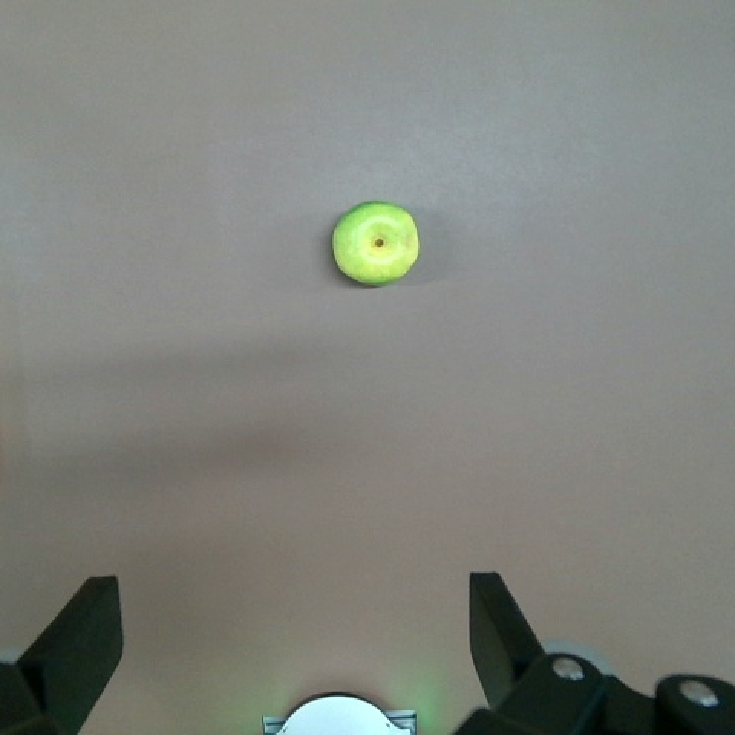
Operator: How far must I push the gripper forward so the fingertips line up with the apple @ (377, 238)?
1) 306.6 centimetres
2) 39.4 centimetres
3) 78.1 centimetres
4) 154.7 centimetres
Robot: 2
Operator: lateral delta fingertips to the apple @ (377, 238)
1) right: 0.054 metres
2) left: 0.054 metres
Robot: 1
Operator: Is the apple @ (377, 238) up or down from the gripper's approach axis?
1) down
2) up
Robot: 2
